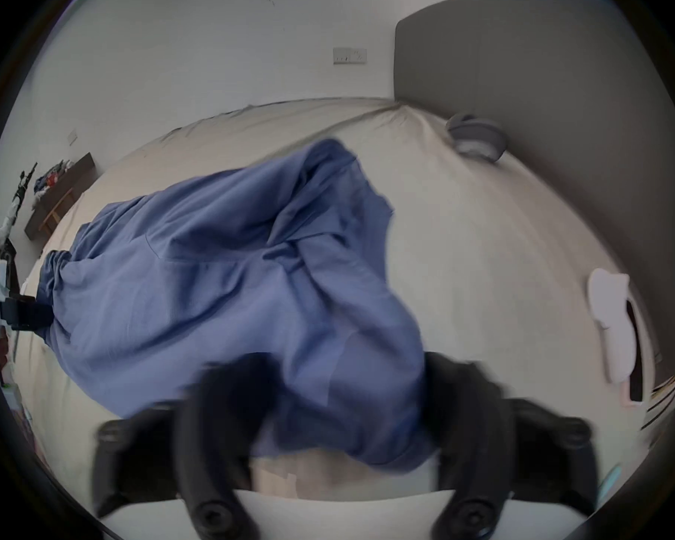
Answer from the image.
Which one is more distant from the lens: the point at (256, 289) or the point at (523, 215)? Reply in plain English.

Between the point at (523, 215) and the point at (256, 289), the one that lies farther from the camera is the point at (523, 215).

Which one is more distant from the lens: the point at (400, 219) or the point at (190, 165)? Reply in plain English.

Between the point at (190, 165) and the point at (400, 219), the one that lies farther from the camera is the point at (190, 165).

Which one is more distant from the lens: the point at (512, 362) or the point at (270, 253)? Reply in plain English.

Between the point at (270, 253) and the point at (512, 362), the one that lies farther from the camera is the point at (270, 253).

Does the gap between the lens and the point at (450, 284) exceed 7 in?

no

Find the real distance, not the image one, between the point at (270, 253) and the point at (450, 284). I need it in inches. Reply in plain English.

The point at (270, 253) and the point at (450, 284) sit about 5.4 in from each other.

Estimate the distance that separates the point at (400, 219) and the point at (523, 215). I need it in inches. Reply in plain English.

The distance of the point at (400, 219) from the point at (523, 215) is about 7.0 in.

